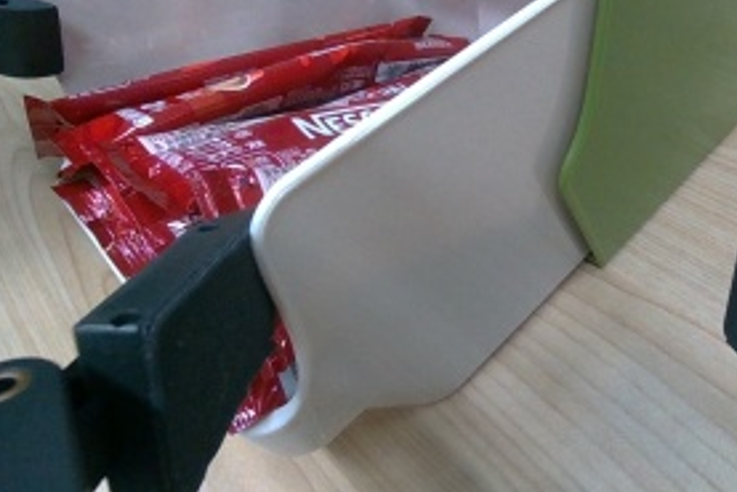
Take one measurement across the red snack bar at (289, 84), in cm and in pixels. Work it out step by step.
Physical size ~ 14.1 cm
Endpoints: (61, 150), (455, 37)
Apparent size = sqrt((455 - 61)**2 + (150 - 37)**2) = 410 px
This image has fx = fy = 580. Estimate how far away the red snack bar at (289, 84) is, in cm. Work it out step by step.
Distance = focal length * physical size / apparent size = 580 * 14.1 / 410 = 19.9 cm
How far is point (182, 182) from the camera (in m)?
0.143
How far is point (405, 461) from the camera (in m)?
0.167
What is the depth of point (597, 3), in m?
0.118
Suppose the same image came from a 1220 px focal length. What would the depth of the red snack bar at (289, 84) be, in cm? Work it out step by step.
Distance = focal length * physical size / apparent size = 1220 * 14.1 / 410 = 42.0 cm
